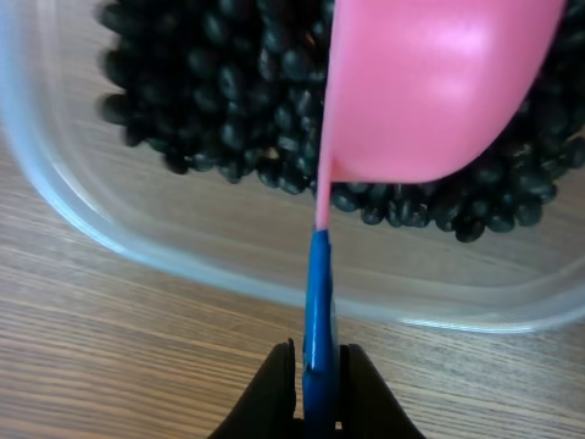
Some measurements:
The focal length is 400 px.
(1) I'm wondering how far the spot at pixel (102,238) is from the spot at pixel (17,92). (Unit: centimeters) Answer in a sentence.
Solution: From the spot at pixel (17,92) to the spot at pixel (102,238) it is 7.1 cm.
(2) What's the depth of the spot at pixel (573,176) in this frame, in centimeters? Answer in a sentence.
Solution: As far as I can tell, the spot at pixel (573,176) is 15.3 cm from the camera.
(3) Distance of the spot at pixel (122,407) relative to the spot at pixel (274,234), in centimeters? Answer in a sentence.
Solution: The 3D distance between the spot at pixel (274,234) and the spot at pixel (122,407) comes to 16.4 cm.
